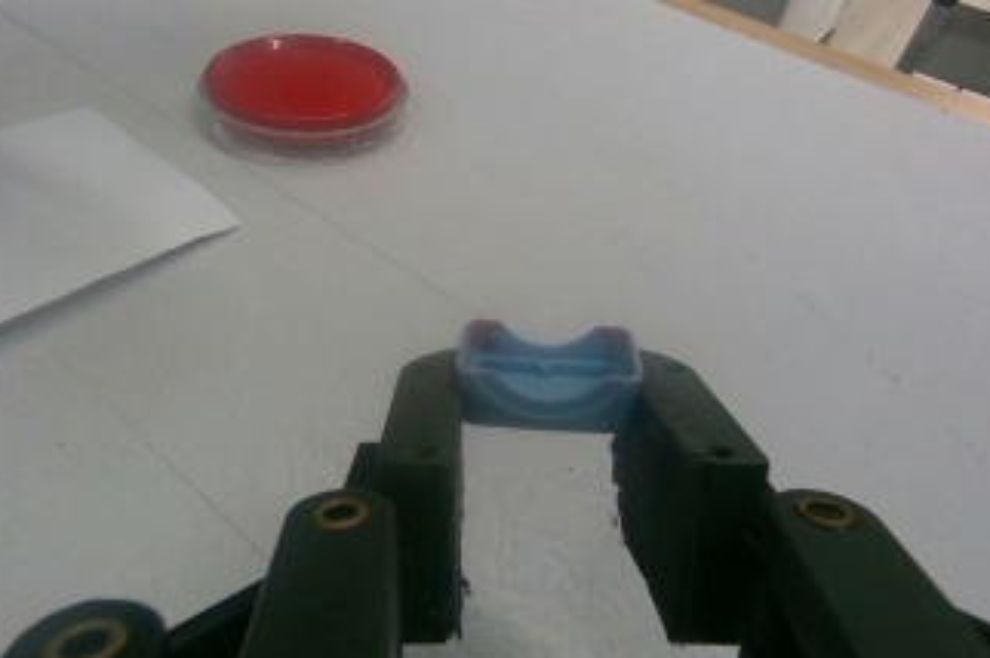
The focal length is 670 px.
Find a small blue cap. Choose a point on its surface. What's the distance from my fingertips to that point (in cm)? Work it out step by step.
Where the fingertips would meet: at (534, 407), depth ≈ 11.2 cm
Small blue cap: at (545, 379), depth ≈ 8.2 cm
Forward = object depth − fingertip depth = 8.2 − 11.2 = -3.0 cm
Right of the fingertips ≈ -0.1 cm
Down from the fingertips ≈ -0.5 cm
Total distance = √(forward² + right² + down²) = √((-3.0)² + (-0.1)² + (-0.5)²) = 3.0 cm
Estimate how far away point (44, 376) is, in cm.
16.8
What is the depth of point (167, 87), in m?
0.272
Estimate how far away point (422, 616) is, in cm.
6.7
